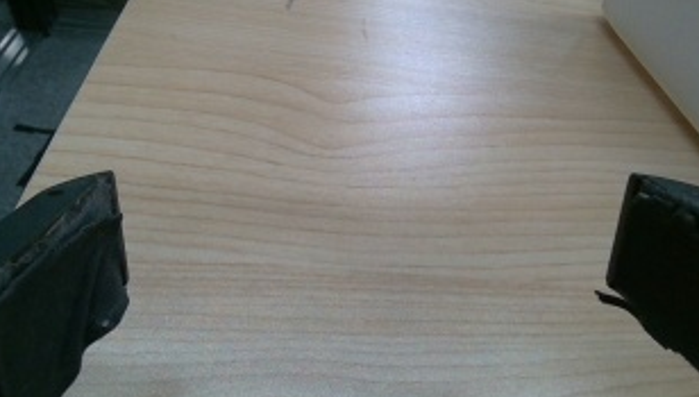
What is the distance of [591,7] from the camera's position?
284 mm

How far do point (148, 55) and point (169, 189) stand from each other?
7.4 cm

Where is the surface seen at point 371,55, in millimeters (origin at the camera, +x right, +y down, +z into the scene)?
(9, -63, 218)

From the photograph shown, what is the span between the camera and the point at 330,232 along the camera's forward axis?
15.1 centimetres

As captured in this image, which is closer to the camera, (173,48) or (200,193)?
(200,193)

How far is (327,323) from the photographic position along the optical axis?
0.431 feet

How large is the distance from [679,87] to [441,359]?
17.0 cm

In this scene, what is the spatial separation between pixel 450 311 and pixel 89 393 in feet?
0.306

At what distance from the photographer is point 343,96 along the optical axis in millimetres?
195

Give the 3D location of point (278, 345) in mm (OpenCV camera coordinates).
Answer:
(-18, 37, 125)

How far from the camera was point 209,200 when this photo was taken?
0.495 feet

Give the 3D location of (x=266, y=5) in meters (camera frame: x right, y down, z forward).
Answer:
(-0.040, -0.093, 0.232)

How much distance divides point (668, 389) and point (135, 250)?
0.485 ft

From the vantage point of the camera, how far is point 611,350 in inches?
5.54

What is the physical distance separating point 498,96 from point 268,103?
0.097 meters

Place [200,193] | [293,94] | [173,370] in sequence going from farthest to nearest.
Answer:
[293,94]
[200,193]
[173,370]

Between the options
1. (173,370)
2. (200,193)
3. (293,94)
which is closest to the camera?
(173,370)

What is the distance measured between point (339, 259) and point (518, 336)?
5.3cm

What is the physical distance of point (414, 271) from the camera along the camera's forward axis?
14.7cm

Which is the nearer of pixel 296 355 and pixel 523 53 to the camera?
pixel 296 355

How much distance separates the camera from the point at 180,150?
0.533ft

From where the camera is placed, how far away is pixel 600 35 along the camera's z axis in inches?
10.36

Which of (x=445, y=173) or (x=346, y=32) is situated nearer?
(x=445, y=173)
